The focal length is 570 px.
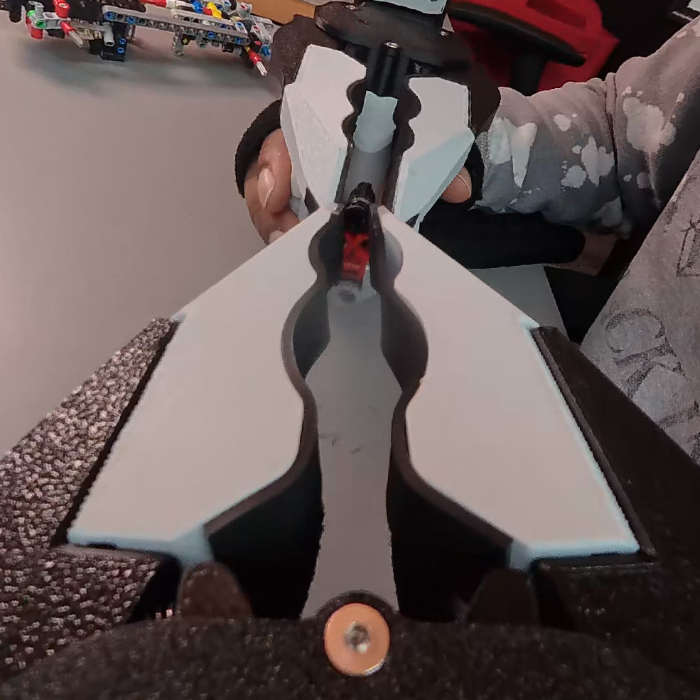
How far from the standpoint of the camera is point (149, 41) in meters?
0.482

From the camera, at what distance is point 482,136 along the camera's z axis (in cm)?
34.4

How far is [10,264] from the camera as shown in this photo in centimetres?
26.7

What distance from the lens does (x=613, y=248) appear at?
46.3cm

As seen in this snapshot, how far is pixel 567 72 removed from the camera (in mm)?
925

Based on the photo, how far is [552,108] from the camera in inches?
14.75

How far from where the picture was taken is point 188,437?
7.8 centimetres

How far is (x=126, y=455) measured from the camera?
0.076m

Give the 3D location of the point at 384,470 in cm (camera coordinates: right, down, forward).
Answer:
(1.5, 4.8, 25.2)

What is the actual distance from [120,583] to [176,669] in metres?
0.014

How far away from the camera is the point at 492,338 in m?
0.093

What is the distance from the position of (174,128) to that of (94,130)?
55 millimetres

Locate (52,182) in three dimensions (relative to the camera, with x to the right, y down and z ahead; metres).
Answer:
(-0.167, -0.097, 0.314)

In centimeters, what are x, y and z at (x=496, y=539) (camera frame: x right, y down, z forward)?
(1.7, 2.0, 6.8)

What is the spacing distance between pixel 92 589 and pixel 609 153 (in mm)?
415
